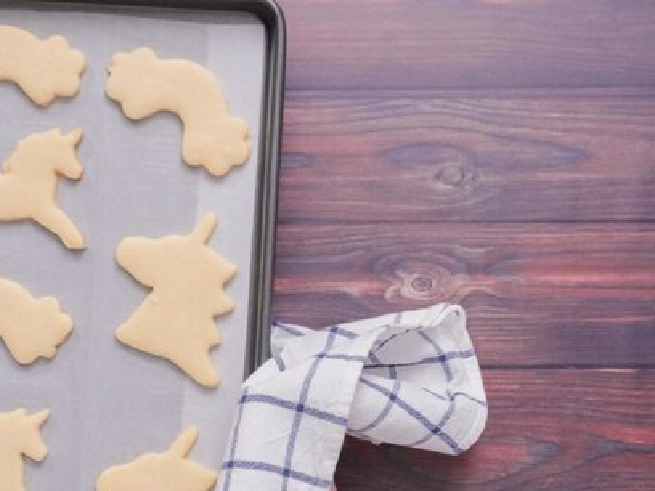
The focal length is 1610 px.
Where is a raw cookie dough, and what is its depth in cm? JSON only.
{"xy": [179, 299], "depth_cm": 110.4}
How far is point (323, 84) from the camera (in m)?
1.155
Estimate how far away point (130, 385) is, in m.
1.109
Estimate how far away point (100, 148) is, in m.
1.111
